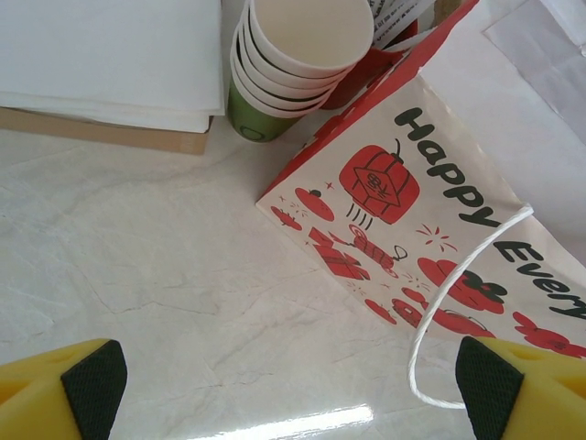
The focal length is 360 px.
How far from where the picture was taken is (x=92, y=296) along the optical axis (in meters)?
0.32

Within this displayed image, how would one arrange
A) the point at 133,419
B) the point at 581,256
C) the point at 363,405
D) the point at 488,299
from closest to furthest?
the point at 488,299
the point at 581,256
the point at 133,419
the point at 363,405

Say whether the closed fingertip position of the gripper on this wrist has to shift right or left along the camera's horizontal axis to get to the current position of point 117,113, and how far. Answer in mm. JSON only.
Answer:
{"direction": "left", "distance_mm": 142}

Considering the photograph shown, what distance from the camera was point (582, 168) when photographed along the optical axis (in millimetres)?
243

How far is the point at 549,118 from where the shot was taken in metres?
0.23

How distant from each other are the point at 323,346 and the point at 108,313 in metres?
0.21

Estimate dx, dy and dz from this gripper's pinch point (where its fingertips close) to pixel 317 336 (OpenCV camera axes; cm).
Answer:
(3.0, 8.7, 28.8)

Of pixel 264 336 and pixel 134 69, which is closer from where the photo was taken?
pixel 134 69

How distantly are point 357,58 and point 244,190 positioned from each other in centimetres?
18.5

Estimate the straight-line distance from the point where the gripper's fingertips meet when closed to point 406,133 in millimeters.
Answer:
112

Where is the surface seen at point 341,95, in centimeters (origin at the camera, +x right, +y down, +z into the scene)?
(6.0, -13.8, 39.6)

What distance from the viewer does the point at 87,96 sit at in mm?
288

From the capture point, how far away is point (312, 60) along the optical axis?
0.795 feet

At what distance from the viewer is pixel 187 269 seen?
35.0cm

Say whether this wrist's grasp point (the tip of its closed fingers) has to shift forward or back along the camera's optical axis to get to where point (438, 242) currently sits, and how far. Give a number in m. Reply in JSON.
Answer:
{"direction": "forward", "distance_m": 0.110}

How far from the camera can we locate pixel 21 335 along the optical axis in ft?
0.99

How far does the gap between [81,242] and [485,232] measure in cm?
32.3

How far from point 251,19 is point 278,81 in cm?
4.2

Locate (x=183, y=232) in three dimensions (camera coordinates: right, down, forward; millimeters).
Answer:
(-103, 11, 355)

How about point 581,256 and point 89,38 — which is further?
point 89,38

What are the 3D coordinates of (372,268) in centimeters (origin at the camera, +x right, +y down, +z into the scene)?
(7.1, 4.0, 30.5)

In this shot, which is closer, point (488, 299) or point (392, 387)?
point (488, 299)

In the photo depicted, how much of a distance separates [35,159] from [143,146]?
94mm

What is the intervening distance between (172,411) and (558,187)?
372 millimetres

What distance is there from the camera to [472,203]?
160mm

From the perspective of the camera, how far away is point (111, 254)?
1.089 ft

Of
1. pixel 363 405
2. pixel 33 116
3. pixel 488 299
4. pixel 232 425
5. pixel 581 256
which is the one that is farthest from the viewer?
pixel 363 405
